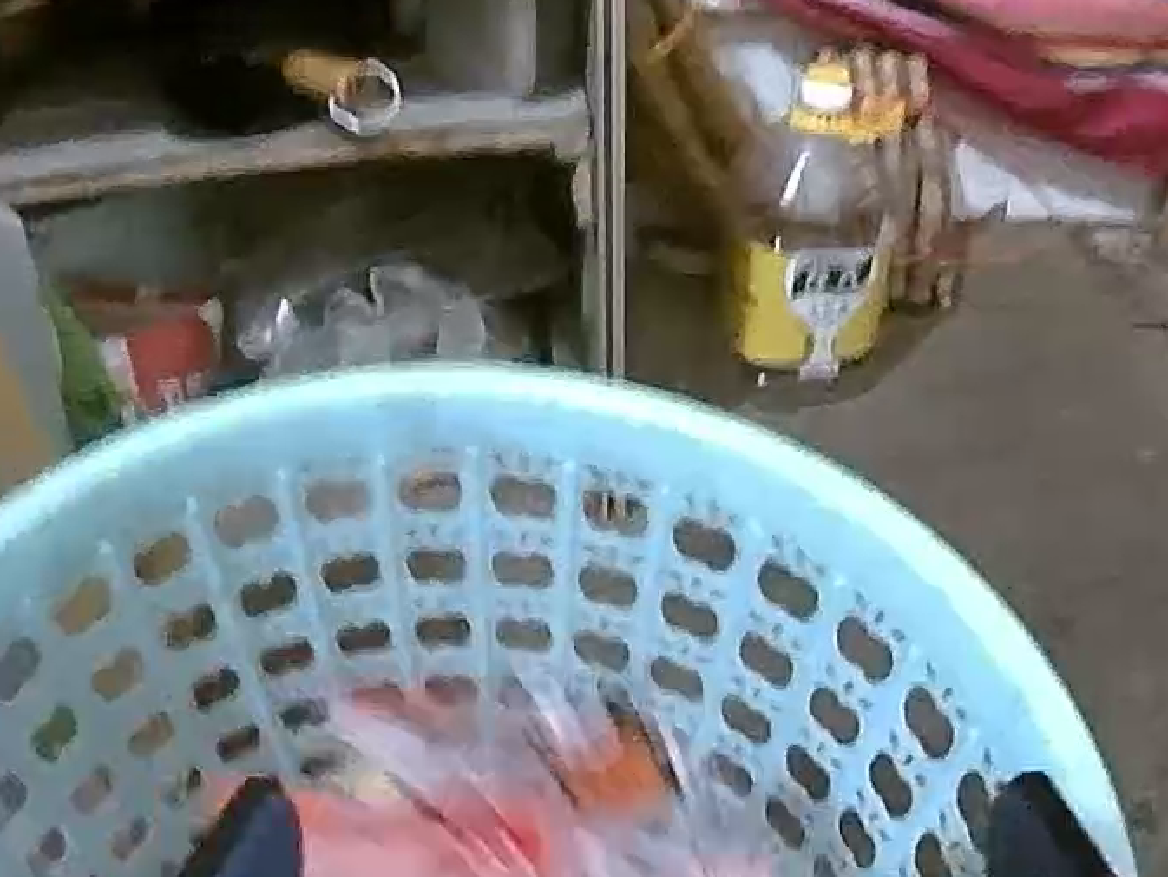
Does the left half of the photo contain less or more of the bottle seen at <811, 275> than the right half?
less

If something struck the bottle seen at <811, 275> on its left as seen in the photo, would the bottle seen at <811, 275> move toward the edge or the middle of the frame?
the edge

